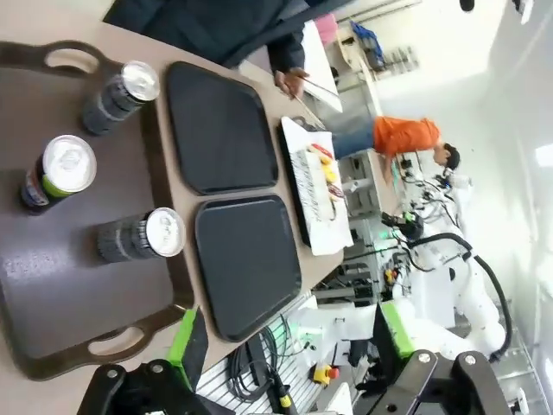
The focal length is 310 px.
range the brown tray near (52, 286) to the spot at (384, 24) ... 5.38 meters.
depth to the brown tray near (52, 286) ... 0.28 meters.
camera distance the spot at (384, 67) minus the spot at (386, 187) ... 1.60 meters.
